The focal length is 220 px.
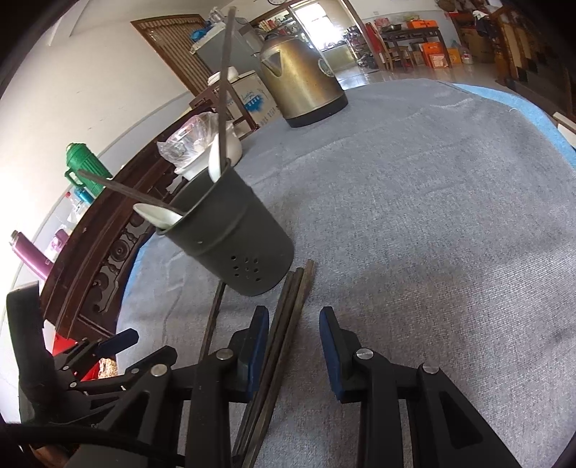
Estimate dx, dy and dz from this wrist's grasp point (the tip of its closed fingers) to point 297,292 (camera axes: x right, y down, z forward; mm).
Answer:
(4, -7, 41)

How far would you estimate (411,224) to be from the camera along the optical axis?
0.160m

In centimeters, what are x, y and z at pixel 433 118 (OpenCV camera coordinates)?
(20.4, -19.3, 22.2)

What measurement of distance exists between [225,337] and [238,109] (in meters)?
1.681

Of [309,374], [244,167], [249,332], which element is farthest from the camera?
[244,167]

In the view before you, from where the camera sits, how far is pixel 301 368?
0.135 m

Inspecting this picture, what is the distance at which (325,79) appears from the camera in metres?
0.344

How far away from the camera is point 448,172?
0.545ft

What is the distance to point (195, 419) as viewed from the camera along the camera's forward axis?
45 mm

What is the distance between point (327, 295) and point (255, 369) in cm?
9.4

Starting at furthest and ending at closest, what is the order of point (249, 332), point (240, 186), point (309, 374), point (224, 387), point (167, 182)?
point (167, 182), point (240, 186), point (309, 374), point (249, 332), point (224, 387)

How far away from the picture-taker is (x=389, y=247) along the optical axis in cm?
15.8

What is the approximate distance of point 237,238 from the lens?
6.23 inches

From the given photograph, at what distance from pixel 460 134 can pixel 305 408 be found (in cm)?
32.1

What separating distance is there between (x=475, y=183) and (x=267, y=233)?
0.646 feet

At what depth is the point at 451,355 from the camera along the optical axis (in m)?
0.091

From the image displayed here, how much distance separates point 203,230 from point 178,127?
0.723 metres

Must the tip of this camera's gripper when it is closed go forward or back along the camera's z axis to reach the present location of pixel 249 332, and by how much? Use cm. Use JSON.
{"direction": "back", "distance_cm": 3.4}

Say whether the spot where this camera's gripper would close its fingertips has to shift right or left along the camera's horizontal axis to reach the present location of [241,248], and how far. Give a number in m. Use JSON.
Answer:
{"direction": "left", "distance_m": 0.038}

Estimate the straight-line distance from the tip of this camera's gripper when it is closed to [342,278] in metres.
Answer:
0.053

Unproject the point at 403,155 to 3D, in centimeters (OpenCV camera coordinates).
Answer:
(12.9, -11.3, 21.3)

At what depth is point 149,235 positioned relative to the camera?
532 millimetres

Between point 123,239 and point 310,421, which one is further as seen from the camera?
point 123,239

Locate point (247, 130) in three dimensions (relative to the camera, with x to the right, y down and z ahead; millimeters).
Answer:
(-323, -911, 1438)

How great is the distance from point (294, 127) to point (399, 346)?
47.3 centimetres

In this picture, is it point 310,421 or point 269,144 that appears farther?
point 269,144

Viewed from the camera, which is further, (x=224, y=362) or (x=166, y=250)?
(x=166, y=250)
